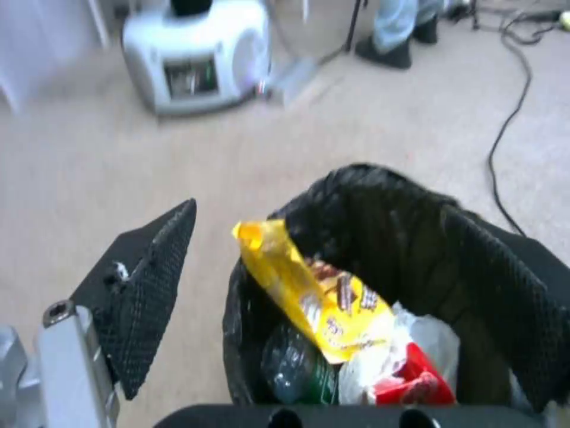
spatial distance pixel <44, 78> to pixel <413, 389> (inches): 70.2
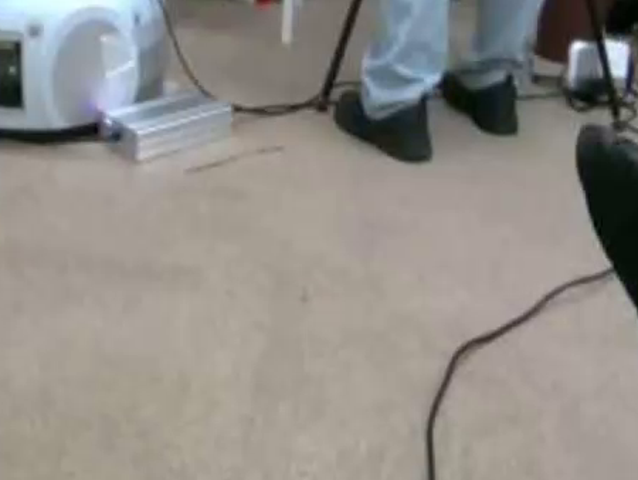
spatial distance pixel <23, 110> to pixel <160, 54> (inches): 11.7
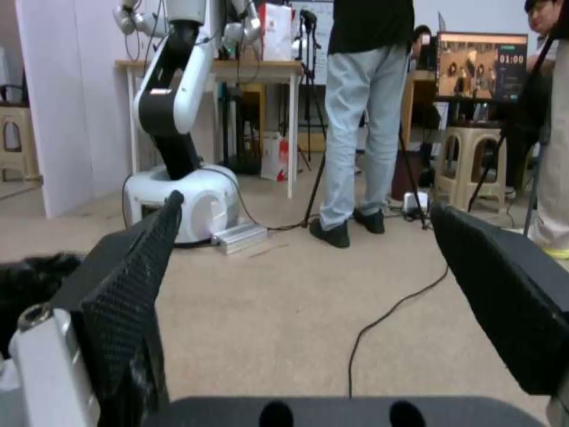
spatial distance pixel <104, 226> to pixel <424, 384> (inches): 61.0
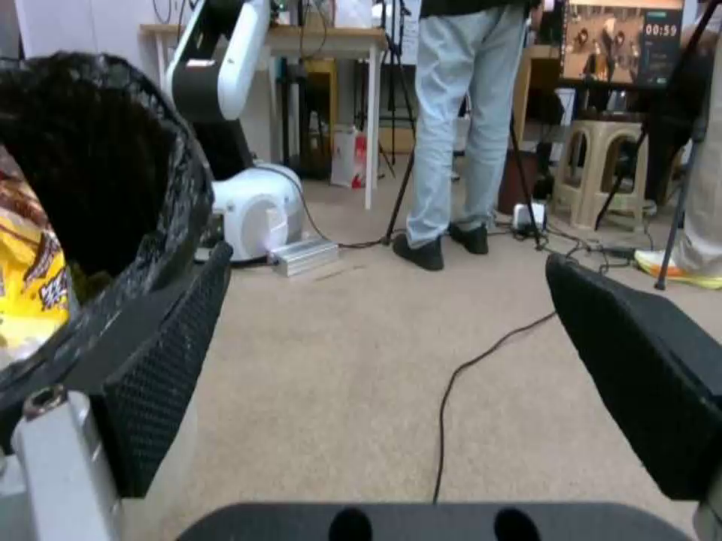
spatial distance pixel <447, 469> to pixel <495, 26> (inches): 43.0
